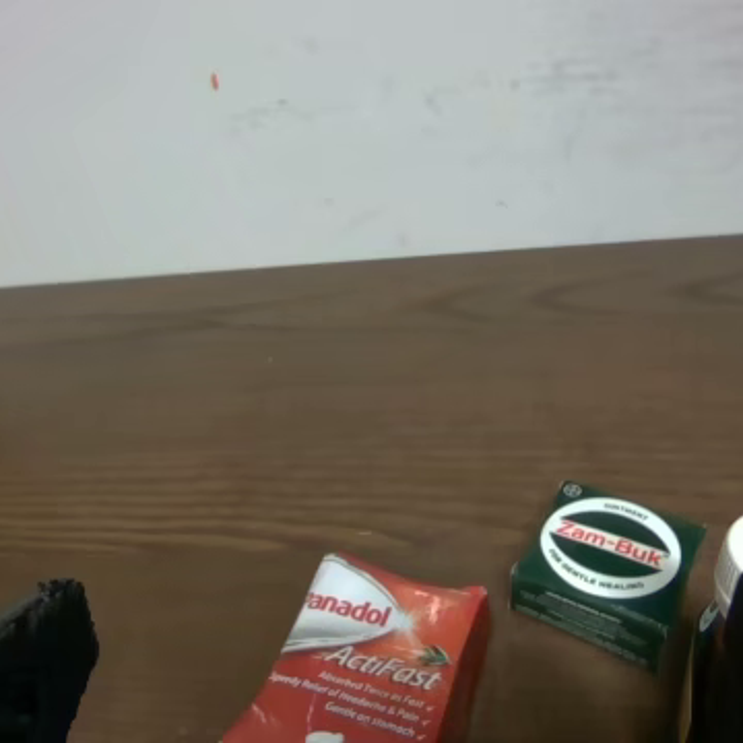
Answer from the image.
Q: Where is the green Zam-Buk box at [601, 570] relative to the red Panadol packet in the image, left or right?
[1] left
[2] right
A: 2
Q: Is a finger opening of 120 mm wide enough for the green Zam-Buk box at [601, 570]?
[1] No
[2] Yes
A: 2
